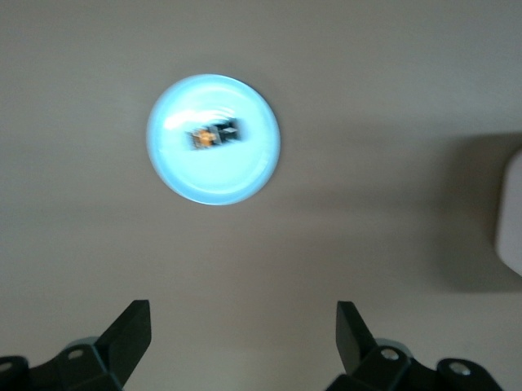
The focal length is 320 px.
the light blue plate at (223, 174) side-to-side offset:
5 cm to the left
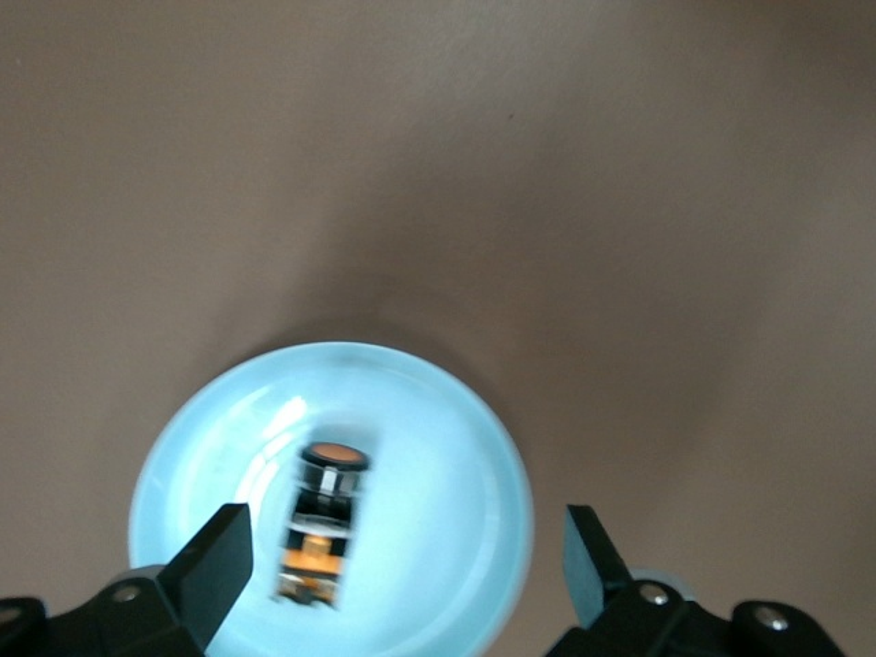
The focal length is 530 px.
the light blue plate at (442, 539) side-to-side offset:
1 cm to the right
